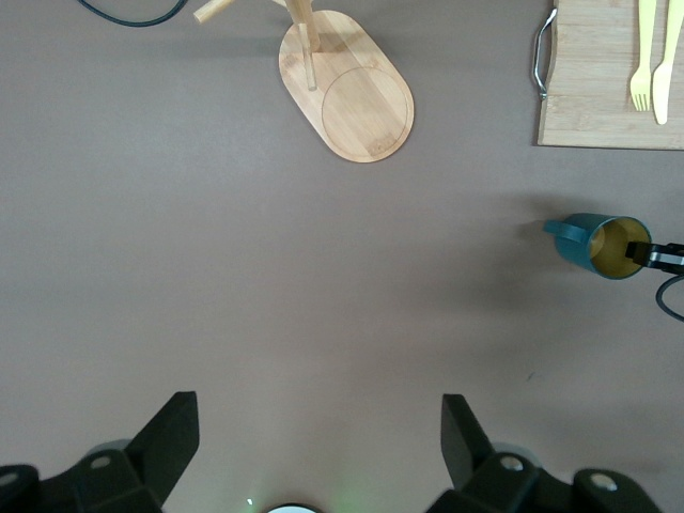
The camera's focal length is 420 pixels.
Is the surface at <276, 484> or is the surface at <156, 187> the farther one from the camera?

the surface at <276, 484>

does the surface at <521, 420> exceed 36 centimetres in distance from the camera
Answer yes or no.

yes

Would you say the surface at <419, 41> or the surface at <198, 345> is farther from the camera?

the surface at <198, 345>

